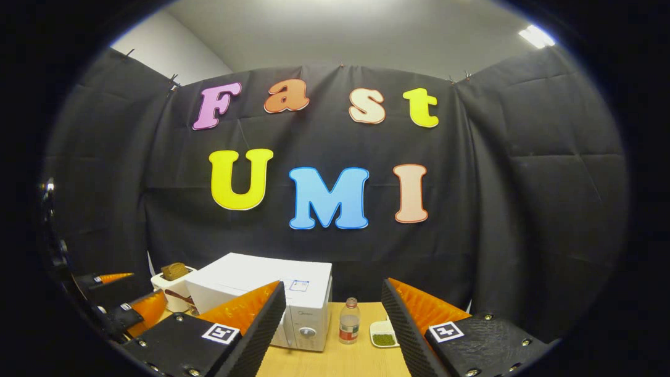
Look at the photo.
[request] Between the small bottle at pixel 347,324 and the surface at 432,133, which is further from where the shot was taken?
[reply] The surface at 432,133
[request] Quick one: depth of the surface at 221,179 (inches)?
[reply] 32.8 in
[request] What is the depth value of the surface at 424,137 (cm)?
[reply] 88.2 cm
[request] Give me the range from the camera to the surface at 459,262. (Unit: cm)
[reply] 78.1 cm
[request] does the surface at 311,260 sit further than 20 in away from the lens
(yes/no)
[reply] Yes
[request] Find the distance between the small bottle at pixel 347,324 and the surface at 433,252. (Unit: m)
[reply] 0.583 m
